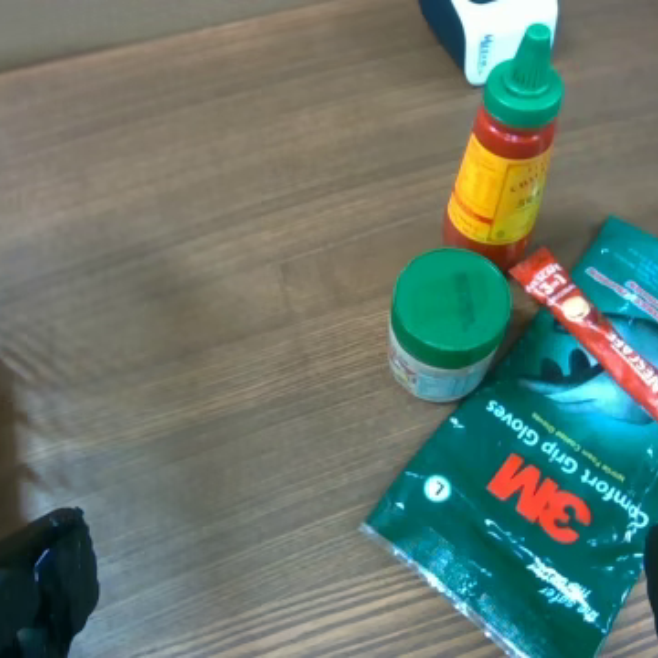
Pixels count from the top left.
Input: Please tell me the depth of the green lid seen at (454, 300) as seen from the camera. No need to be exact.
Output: 0.33 m
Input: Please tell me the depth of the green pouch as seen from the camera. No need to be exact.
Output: 0.34 m
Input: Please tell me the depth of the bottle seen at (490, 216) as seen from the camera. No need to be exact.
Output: 0.37 m
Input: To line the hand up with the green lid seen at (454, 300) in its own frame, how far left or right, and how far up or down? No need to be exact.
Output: right: 0.04 m and down: 0.06 m
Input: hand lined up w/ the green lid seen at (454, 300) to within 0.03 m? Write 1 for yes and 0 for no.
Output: 0
